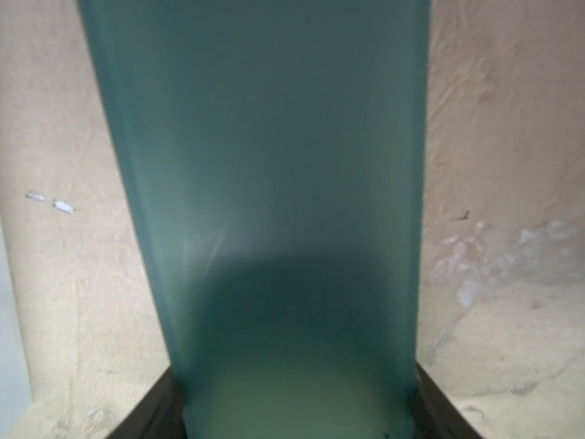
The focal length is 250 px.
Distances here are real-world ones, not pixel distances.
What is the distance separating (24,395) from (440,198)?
19.0 centimetres

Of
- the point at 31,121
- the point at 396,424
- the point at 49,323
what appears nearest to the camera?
the point at 396,424

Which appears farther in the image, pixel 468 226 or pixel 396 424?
pixel 468 226

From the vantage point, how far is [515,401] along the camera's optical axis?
0.105 meters

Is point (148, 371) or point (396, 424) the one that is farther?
point (148, 371)

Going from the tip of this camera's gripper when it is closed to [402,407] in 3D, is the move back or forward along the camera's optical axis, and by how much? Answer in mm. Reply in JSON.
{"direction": "back", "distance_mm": 29}

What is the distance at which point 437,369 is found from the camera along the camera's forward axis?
0.333 feet

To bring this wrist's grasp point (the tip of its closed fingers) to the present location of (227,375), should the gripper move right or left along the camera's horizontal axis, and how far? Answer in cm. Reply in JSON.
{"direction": "left", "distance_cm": 2.3}

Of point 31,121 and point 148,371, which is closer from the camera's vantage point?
point 31,121

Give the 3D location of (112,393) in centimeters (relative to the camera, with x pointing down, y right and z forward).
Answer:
(7.2, -8.0, 11.0)

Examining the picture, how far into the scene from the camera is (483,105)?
7.6 centimetres

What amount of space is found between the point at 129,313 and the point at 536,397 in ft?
0.567

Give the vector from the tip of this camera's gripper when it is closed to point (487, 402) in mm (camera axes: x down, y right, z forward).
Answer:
(23, 82, 10)

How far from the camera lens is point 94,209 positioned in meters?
0.088

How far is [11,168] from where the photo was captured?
0.085 m

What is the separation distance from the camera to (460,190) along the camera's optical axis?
83 millimetres

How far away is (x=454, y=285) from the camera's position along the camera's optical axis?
9.2cm

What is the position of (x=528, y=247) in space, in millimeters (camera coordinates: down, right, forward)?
(9, 85, 87)

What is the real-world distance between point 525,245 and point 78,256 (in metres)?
0.164

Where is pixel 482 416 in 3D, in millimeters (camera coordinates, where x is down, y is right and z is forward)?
(81, 84, 107)

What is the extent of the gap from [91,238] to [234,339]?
0.208ft

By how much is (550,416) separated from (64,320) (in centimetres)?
21.0

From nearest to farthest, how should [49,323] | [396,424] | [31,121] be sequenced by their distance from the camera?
1. [396,424]
2. [31,121]
3. [49,323]

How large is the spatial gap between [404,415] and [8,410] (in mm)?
171

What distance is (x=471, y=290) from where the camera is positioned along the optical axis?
0.092 m

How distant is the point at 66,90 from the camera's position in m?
0.079

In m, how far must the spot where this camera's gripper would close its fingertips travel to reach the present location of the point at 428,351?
0.054
